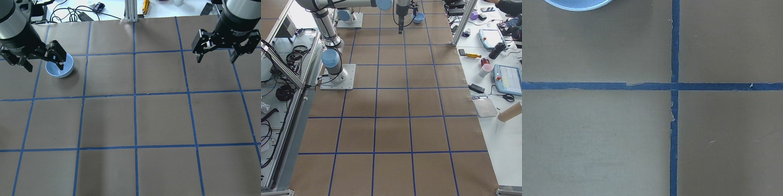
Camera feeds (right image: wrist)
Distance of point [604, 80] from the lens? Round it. 0.48 m.
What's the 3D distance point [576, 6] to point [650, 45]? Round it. 0.11 m.
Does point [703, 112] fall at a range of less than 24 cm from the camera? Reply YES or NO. NO.
